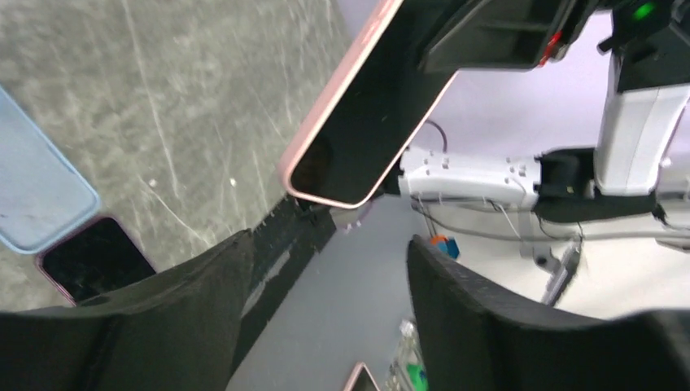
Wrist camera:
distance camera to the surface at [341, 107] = 17 cm.
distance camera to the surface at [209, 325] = 10 cm.
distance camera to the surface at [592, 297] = 116 cm.
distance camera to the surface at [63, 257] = 31 cm.
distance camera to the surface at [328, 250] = 63 cm.
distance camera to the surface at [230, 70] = 47 cm.
